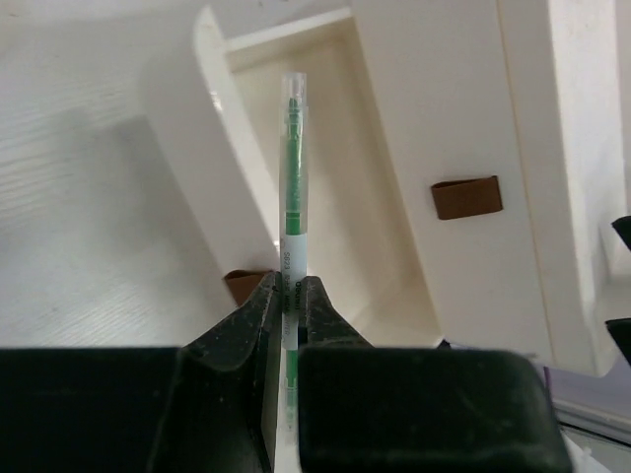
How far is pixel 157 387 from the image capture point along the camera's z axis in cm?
3.2

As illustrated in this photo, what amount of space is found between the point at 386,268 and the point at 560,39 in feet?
0.752

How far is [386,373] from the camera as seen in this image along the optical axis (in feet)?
0.107

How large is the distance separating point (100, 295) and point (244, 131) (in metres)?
0.176

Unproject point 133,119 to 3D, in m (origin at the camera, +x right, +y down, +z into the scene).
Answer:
(-0.129, -0.089, 0.285)

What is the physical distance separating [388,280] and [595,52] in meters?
0.228

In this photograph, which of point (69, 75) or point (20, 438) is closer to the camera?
point (20, 438)

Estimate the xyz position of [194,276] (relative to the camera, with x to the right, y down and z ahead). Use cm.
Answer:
(-9.4, 3.0, 32.2)

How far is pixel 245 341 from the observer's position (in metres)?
0.083

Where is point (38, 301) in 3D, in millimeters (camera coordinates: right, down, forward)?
(-174, 39, 248)

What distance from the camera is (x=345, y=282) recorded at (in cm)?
33.6

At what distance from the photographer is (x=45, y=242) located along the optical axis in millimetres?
249

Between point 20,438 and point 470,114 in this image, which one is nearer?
point 20,438

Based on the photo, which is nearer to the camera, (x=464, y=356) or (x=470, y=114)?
(x=464, y=356)

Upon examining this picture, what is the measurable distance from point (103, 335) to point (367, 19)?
270 mm

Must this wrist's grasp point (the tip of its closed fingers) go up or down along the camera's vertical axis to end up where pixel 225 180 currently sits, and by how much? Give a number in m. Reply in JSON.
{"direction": "up", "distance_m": 0.046}

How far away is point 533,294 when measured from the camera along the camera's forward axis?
0.227 m

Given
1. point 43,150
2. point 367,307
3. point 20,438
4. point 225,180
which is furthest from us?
point 367,307

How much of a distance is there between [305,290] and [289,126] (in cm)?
5.4

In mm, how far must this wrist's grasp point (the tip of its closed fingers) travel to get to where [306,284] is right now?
21

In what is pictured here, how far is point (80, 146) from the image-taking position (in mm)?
261

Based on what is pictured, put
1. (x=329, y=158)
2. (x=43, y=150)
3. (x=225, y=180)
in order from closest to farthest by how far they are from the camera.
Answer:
(x=225, y=180)
(x=43, y=150)
(x=329, y=158)

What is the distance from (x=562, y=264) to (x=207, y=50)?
209 mm

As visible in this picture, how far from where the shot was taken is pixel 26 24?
0.238 m

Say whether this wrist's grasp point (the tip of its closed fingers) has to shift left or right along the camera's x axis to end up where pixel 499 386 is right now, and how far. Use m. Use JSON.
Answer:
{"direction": "right", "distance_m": 0.021}

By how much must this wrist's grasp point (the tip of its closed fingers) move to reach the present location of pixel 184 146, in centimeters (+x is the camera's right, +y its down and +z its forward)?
(-6.0, -6.7, 5.7)

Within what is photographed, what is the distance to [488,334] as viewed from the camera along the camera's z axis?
0.265 metres
